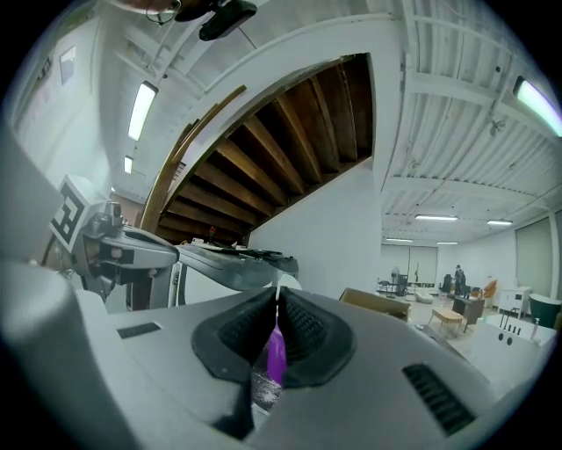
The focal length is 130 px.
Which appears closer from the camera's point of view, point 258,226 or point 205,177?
point 205,177

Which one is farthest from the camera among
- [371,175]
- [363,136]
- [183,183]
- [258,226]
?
[258,226]

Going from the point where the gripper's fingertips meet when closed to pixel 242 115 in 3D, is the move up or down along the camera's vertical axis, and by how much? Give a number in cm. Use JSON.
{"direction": "up", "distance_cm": 74.5}

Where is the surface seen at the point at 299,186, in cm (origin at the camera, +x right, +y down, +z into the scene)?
(22.3, -43.9, 158.5)

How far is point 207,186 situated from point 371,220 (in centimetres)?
188.5

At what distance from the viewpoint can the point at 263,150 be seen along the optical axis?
3.362ft

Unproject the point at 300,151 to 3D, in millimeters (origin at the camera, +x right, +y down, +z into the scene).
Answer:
(182, -677, 1170)

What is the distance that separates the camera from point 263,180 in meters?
1.344

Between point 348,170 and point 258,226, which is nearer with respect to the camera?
point 348,170

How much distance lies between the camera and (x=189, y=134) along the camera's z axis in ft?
3.356

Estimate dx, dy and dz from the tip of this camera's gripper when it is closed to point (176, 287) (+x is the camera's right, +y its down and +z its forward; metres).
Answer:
(-0.475, 0.246, 0.367)

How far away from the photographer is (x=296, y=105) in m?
0.838

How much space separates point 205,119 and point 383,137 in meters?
1.708

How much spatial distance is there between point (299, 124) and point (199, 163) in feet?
2.890

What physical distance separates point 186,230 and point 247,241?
2.977 feet

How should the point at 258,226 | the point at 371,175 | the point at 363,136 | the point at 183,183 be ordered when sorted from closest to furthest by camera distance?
the point at 183,183 < the point at 363,136 < the point at 371,175 < the point at 258,226

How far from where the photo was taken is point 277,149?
1.106 meters

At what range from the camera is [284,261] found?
3.961 feet

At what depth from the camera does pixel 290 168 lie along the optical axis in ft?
4.373

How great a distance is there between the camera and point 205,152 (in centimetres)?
81.8

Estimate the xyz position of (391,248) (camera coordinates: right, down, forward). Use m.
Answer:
(3.505, 0.826, 3.494)

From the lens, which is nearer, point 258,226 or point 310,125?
point 310,125

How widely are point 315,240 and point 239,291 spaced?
128.0 cm

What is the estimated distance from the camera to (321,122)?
94.8 centimetres

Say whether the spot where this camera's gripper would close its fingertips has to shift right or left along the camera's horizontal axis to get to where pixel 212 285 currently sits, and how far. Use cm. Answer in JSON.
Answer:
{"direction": "left", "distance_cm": 27.1}

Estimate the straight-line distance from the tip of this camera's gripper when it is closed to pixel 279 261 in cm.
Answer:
111.6

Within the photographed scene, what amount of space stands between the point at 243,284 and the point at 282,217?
137.4cm
